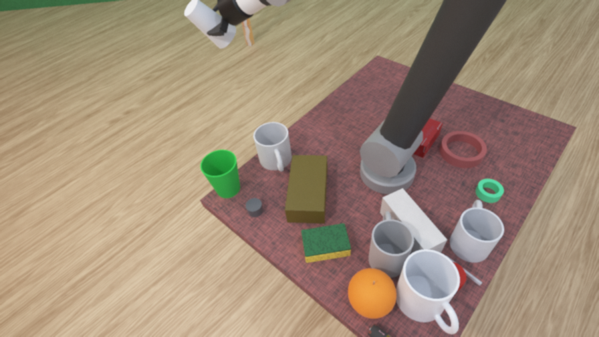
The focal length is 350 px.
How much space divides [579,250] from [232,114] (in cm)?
164.6

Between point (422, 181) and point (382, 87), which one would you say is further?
point (382, 87)

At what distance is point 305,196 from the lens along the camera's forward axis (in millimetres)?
709

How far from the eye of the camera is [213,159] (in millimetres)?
765

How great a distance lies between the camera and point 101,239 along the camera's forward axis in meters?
1.458

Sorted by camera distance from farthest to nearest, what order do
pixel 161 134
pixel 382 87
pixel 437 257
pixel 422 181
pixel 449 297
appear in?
pixel 161 134, pixel 382 87, pixel 422 181, pixel 437 257, pixel 449 297

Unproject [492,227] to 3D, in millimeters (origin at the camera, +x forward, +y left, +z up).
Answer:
(631, -351, -106)

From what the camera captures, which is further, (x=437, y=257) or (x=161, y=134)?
(x=161, y=134)

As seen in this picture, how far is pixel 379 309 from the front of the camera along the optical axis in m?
0.546

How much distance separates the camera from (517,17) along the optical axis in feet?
7.638

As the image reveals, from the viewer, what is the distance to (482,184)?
2.385 ft

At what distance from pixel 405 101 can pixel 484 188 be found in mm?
313

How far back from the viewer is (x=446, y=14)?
1.486 feet

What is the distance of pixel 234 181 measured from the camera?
29.53 inches

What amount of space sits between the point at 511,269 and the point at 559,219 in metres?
0.321

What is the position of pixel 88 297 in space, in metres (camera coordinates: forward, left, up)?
(1.296, 0.789, -0.484)

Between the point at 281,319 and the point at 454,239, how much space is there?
754 mm

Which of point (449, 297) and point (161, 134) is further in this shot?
point (161, 134)

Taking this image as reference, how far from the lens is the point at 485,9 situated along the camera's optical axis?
16.57 inches

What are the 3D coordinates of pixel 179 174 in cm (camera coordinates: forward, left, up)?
(166.0, 57.5, -3.0)

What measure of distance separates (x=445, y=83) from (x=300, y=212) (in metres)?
0.351

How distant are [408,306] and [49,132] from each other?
214.7cm

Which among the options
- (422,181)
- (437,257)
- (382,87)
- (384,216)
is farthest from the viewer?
(382,87)
